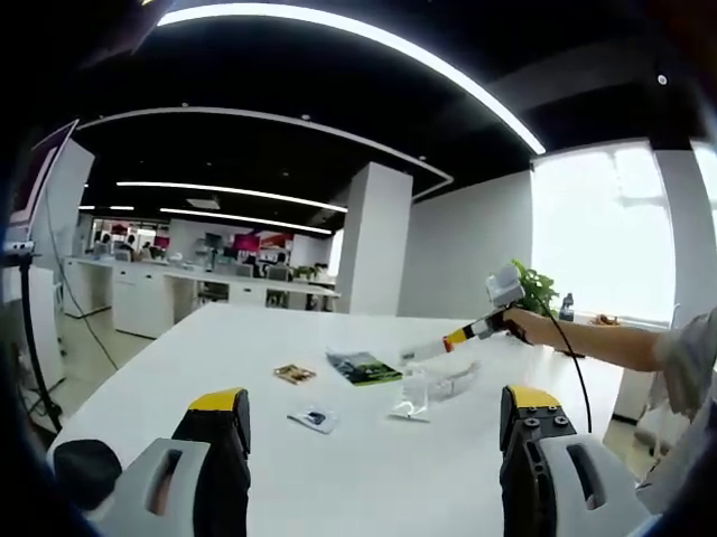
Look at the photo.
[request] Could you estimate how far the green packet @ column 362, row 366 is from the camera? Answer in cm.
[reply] roughly 49.4 cm
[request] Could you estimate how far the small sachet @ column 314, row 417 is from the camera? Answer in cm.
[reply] roughly 27.2 cm
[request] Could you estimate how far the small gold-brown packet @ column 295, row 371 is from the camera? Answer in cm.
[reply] roughly 40.6 cm
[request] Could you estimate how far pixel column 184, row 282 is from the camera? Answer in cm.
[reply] roughly 227.5 cm
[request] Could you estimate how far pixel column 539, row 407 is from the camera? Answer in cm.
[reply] roughly 7.0 cm
